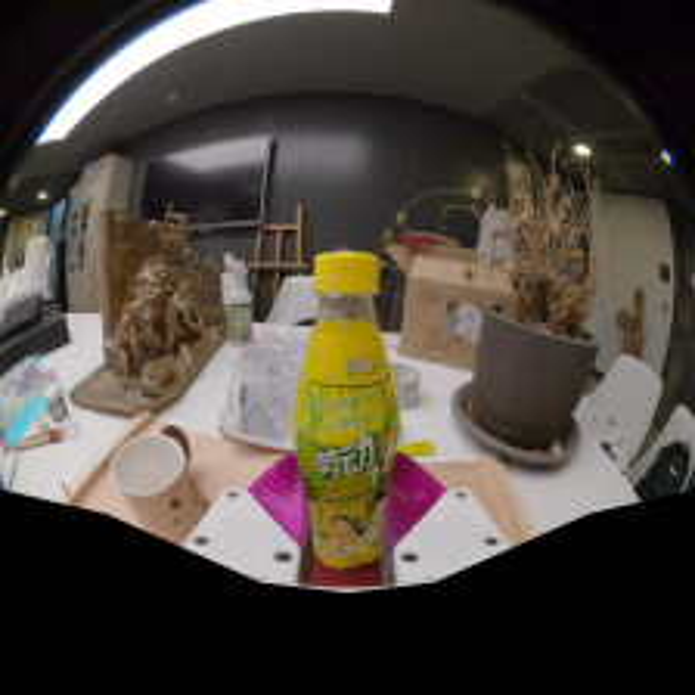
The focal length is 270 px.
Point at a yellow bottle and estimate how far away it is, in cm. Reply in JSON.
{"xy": [345, 423], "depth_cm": 10.8}
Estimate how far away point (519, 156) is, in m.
1.99
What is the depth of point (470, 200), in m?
2.10
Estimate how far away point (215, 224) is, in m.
2.05
